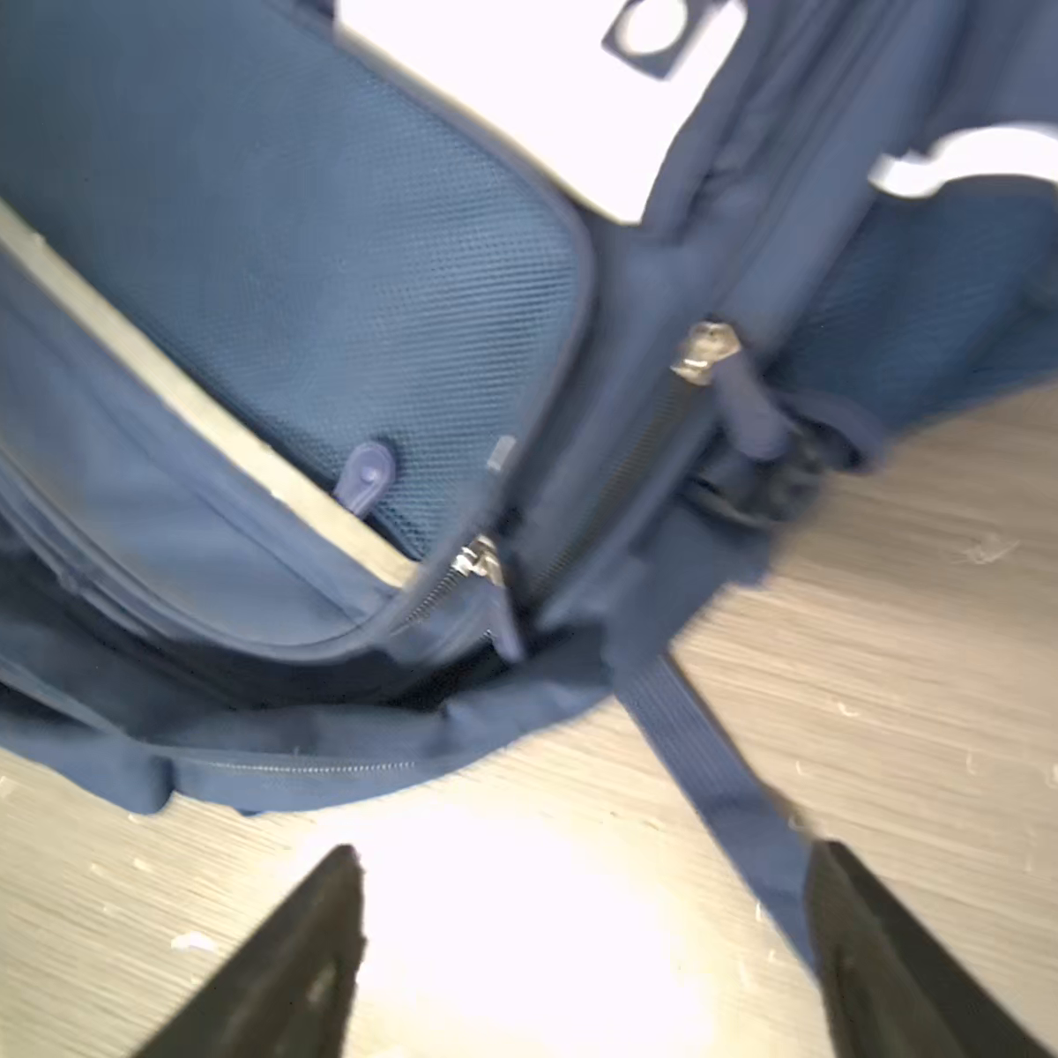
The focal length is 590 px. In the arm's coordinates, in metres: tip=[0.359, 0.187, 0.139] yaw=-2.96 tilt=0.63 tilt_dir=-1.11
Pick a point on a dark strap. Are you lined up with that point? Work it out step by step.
Dark strap: at (707, 780)
Where the gripper would land, going straight down: (676, 733)
Error right in the picture ~ 0.011 m
Error up in the picture ~ -0.014 m
Picture right, in the arm's axes = (cos(yaw), sin(yaw)) = (cos(-2.96), sin(-2.96)) = (-0.984, -0.181)
Picture up, in the arm's axes = (-sin(yaw), cos(yaw)) = (0.181, -0.984)
Move = error right * picture right + error up * picture up = 0.011 * (-0.984, -0.181) + (-0.014) * (0.181, -0.984) = (-0.013, 0.012) m
New position = tip + move = (0.359, 0.187) + (-0.013, 0.012) = (0.346, 0.199) m
Length of the move = sqrt((-0.013)**2 + 0.012**2) = 0.018 m
Lined up (within 0.02 m)? 0.018 < 0.02, so yes
